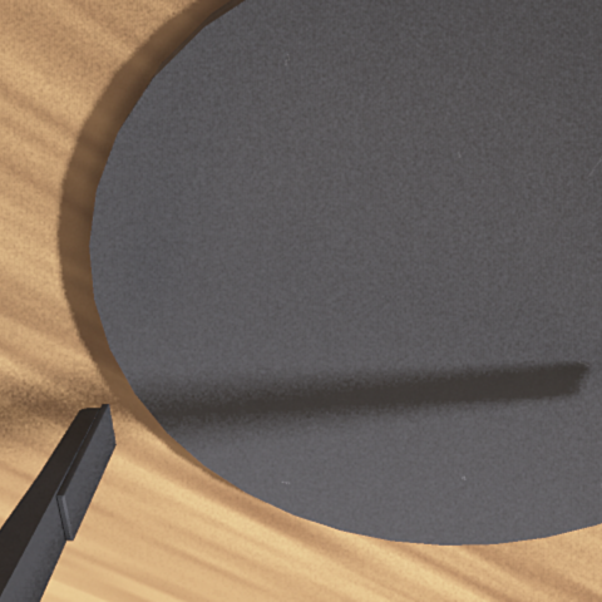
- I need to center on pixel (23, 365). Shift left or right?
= left
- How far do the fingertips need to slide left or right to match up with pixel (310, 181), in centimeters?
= 1.1 to the left
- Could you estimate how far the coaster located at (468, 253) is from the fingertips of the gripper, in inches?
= 0.9
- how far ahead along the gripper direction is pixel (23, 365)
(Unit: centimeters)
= 1.8
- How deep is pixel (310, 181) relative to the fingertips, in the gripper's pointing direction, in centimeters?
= 0.6
